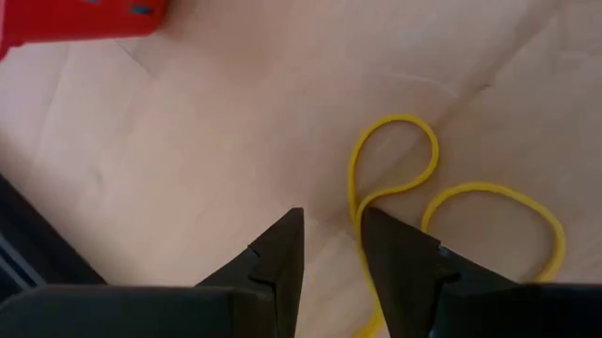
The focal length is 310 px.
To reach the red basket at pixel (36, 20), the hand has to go left.
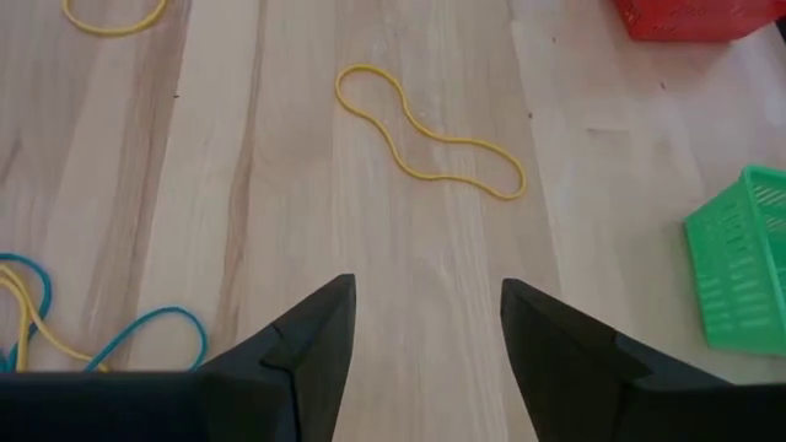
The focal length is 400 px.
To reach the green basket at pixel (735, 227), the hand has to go right.
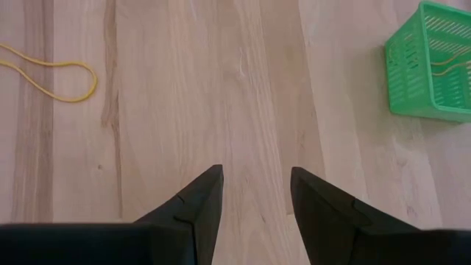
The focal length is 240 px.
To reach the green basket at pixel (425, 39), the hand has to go right.
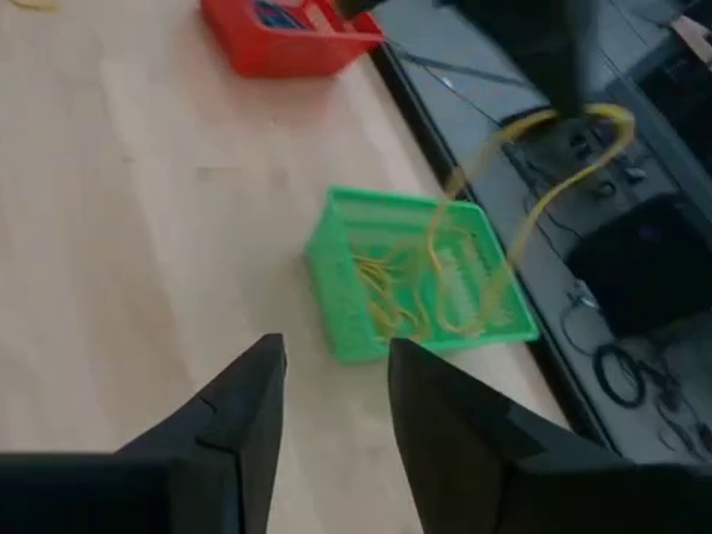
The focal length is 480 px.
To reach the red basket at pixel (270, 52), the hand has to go left.
